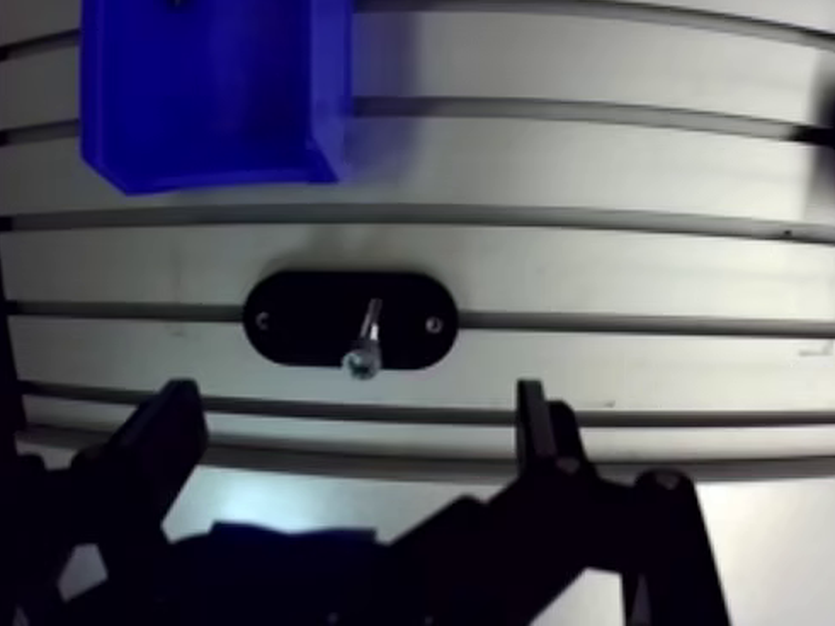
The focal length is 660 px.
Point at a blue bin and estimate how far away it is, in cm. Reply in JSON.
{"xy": [215, 94], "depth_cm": 28.4}
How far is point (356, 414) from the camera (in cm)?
32.8
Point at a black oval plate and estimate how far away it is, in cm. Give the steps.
Location: (306, 305)
Opposite edges: (243, 319), (458, 322)
Apparent size = √((458 − 243)² + (322 − 319)²) = 215 px
Real size ≈ 10.3 cm
Distance = focal length × real size ÷ apparent size = 660 × 10.3 ÷ 215 = 31.6 cm
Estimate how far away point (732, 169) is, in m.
0.289
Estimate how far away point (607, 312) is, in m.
0.308
